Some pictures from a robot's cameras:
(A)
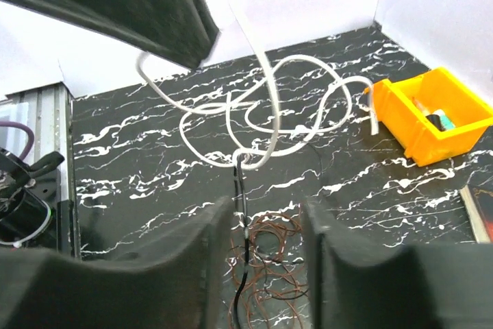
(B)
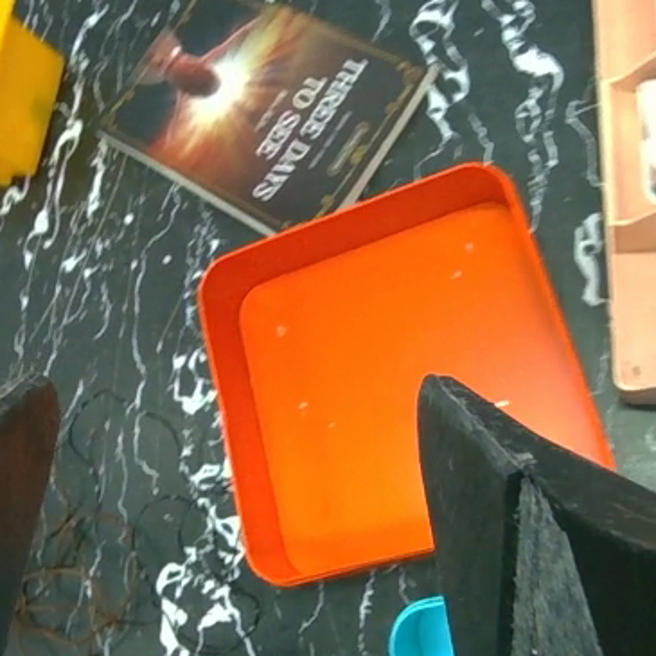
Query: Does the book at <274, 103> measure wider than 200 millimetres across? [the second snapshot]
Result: No
